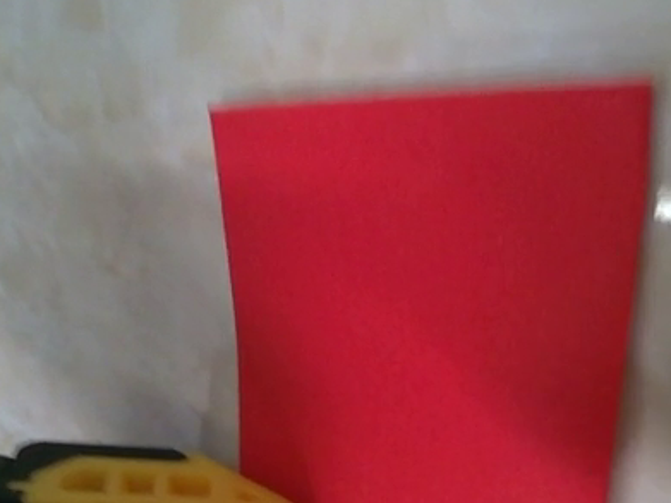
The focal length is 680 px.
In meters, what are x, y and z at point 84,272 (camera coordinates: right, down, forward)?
(-0.075, 0.007, 0.207)

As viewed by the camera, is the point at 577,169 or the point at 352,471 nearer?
the point at 577,169

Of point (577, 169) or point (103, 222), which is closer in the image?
point (577, 169)

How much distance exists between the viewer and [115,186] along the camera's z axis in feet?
0.62

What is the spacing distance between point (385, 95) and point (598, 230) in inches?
1.83

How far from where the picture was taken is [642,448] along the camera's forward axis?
3.91 inches

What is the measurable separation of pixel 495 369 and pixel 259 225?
2.50 inches

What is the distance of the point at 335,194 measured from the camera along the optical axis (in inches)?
5.32

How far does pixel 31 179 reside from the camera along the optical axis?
0.22 metres

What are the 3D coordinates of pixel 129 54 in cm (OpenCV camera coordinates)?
(-5.1, -4.9, 17.7)

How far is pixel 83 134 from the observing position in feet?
0.65

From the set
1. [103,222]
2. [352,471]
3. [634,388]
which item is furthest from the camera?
[103,222]

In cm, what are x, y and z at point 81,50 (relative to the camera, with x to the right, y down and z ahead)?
(-6.9, -5.4, 19.2)

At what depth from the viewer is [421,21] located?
11.9cm

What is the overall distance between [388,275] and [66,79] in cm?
12.3

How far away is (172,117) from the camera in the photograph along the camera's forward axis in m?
0.17

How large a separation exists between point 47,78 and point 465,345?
154 mm

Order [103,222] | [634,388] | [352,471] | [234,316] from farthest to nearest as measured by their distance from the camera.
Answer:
[103,222] > [234,316] > [352,471] > [634,388]

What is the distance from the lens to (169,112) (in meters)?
0.17

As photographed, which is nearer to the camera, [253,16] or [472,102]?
[472,102]

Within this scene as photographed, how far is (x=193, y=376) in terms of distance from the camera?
0.580 ft

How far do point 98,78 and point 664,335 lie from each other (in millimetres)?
156
